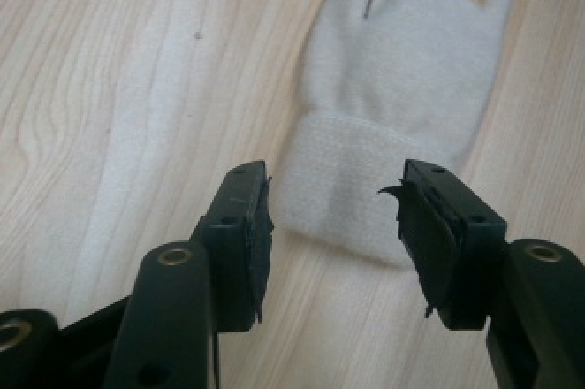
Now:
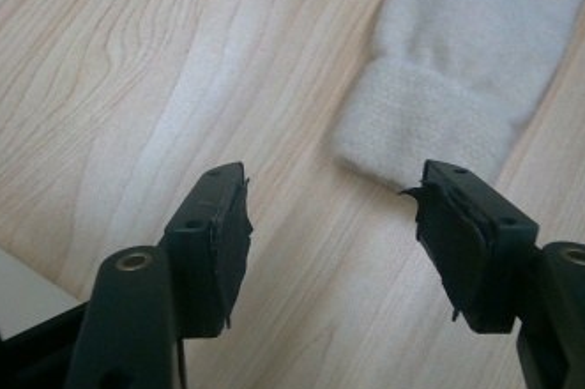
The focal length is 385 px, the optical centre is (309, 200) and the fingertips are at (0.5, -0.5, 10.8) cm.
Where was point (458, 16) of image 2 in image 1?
[384, 59]
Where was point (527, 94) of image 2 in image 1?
[465, 124]
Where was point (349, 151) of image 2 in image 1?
[292, 221]
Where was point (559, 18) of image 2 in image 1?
[488, 35]
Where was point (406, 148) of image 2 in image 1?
[349, 211]
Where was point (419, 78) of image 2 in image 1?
[353, 130]
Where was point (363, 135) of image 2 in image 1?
[304, 201]
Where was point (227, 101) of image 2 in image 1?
[160, 179]
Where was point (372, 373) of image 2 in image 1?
out of view
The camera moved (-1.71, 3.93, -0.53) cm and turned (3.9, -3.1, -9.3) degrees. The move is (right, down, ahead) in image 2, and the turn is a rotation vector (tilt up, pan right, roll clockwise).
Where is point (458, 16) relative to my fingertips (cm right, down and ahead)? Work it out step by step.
In image 1: (384, 59)
Lens distortion: small
Corrected for the turn = (384, 59) rotated by (-3.9, 3.1, 9.3) degrees = (424, 102)
Disparity in y = 102 − 16 = 86 px
Pixels from centre = 102 − 200 = -98 px
Depth = (focal length × move down − pixels from centre × move ahead) / disparity = (385 × 3.93 − (-98) × (-0.53)) / 86 = (1513.05 − 51.94) / 86 = 1461.11 / 86 = 17.0 cm
Right of the camera = (x − centre x) × depth / focal length = (458 − 309) × 17.0 / 385 = 6.6 cm
Down from the camera = (y − centre y) × depth / focal length = (16 − 200) × 17.0 / 385 = -8.1 cm
Offset = (right, down, depth) − fingertips = (6.6, -8.1, 17.0) − (0.5, -0.5, 10.8) = (6.1, -7.6, 6.2) cm
Between the fingers? no
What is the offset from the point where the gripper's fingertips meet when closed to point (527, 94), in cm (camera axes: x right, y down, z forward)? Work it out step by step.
In image 1: (465, 124)
Lens distortion: small
Corrected for the turn = (465, 124) rotated by (-3.9, 3.1, 9.3) degrees = (497, 177)
Disparity in y = 177 − 94 = 83 px
Pixels from centre = 177 − 200 = -23 px
Depth = (focal length × move down − pixels from centre × move ahead) / disparity = (385 × 3.93 − (-23) × (-0.53)) / 83 = (1513.05 − 12.19) / 83 = 1500.86 / 83 = 18.1 cm
Right of the camera = (x − centre x) × depth / focal length = (527 − 309) × 18.1 / 385 = 10.2 cm
Down from the camera = (y − centre y) × depth / focal length = (94 − 200) × 18.1 / 385 = -5.0 cm
Offset = (right, down, depth) − fingertips = (10.2, -5.0, 18.1) − (0.5, -0.5, 10.8) = (9.7, -4.5, 7.3) cm
Between the fingers? no
